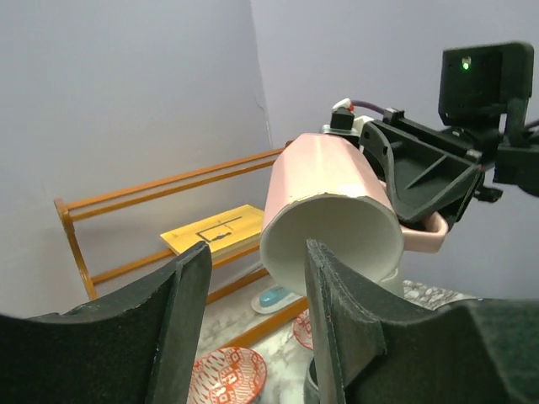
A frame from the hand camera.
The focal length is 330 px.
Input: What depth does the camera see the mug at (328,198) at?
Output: 6.8 in.
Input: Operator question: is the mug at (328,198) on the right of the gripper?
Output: Yes.
